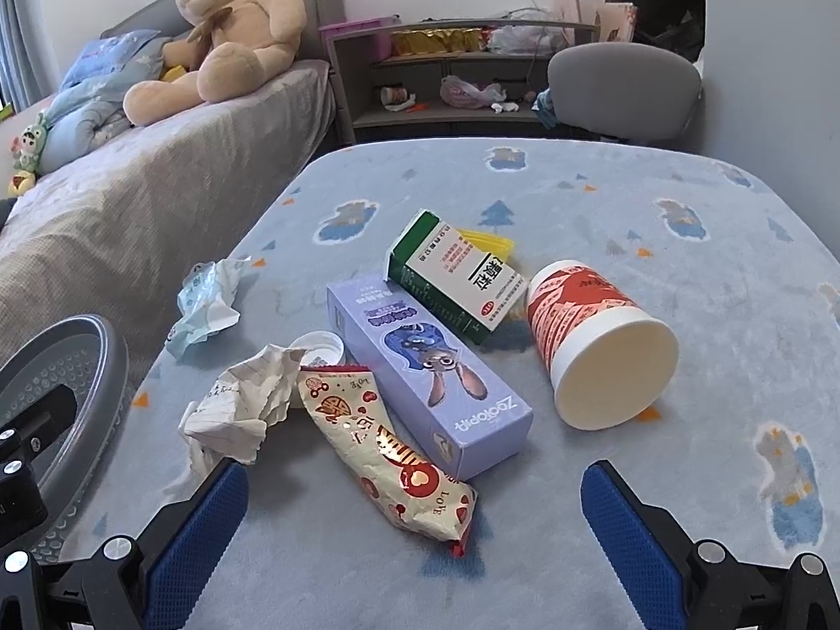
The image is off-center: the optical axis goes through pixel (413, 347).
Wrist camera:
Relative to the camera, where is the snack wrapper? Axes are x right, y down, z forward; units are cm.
(-0.9, 4.9, 17.2)
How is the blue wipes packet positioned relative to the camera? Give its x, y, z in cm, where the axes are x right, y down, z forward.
(-15.0, -2.8, 27.0)
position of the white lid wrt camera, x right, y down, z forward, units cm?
(-6.6, 0.2, 27.6)
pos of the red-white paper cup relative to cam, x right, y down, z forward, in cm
(8.2, -0.1, 17.0)
